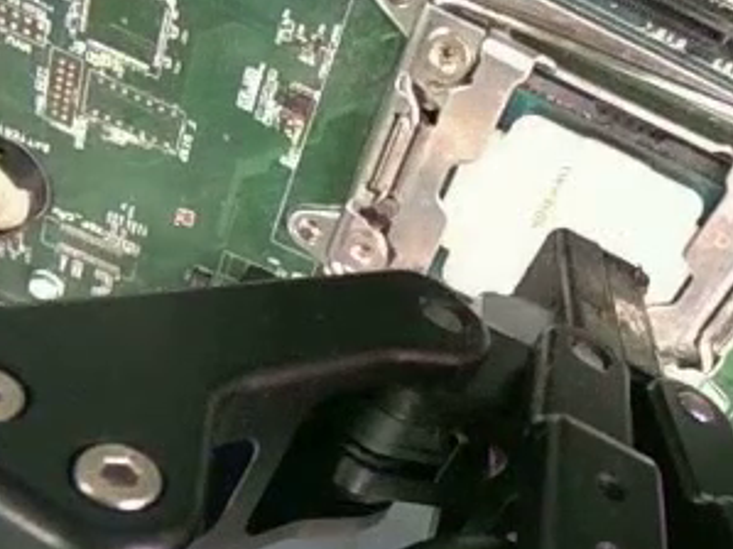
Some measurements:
* **the cpu @ (533, 189)/point (128, 469) farther from lens:** the cpu @ (533, 189)
* **point (219, 322) z distance from camera:** 97 millimetres
* **point (543, 82) camera distance:** 173 millimetres
* **nearer to lens (point (265, 121) / point (82, 327)):** point (82, 327)
* **nearer of point (133, 64) and point (57, 420):** point (57, 420)
* **est. distance point (128, 469) to point (133, 64):** 139 millimetres
